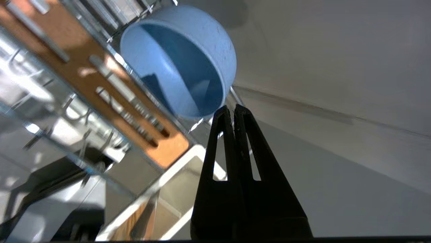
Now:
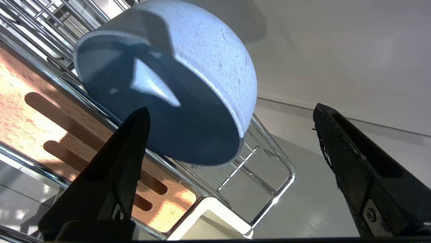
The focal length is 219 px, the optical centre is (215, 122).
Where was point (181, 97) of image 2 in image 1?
[183, 72]
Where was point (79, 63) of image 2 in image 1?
[121, 41]
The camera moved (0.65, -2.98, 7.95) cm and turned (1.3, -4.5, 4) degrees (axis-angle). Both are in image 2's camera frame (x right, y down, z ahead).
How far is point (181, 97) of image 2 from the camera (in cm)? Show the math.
Match in image 1: (183, 72)
Lens distortion: small
Corrected for the turn = (183, 72) rotated by (-1.3, 4.5, -4) degrees = (197, 79)
Shift in y = 79 − 97 = -18 px
Pixels from centre = 79 − 122 = -43 px
Depth = (focal length × move down − pixels from centre × move ahead) ÷ shift = (219 × (-2.98) − (-43) × 7.95) ÷ (-18) = (-652.62 − (-341.85)) ÷ (-18) = -310.77 ÷ (-18) = 17.3 cm
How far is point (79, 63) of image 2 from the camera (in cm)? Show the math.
Match in image 1: (121, 41)
Lens distortion: small
Corrected for the turn = (121, 41) rotated by (-1.3, 4.5, -4) degrees = (136, 55)
Shift in x = 136 − 79 = 57 px
Pixels from centre = 136 − 215 = -79 px
Depth = (focal length × move right − pixels from centre × move ahead) ÷ shift = (219 × 0.65 − (-79) × 7.95) ÷ 57 = (142.35 − (-628.05)) ÷ 57 = 770.4 ÷ 57 = 13.5 cm
